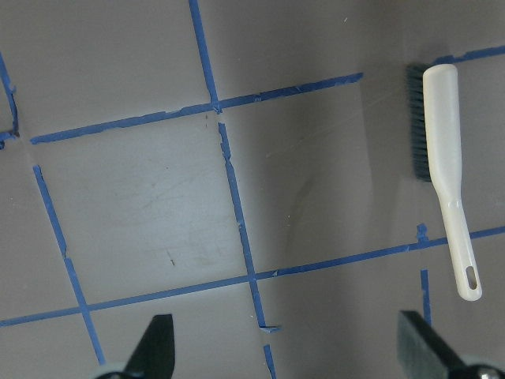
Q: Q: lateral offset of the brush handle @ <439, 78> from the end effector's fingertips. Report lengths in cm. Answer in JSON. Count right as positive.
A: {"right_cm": 19.4}
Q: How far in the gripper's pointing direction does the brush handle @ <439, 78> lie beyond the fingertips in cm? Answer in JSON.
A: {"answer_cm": 26.3}
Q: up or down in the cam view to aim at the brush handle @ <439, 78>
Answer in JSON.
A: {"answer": "up"}
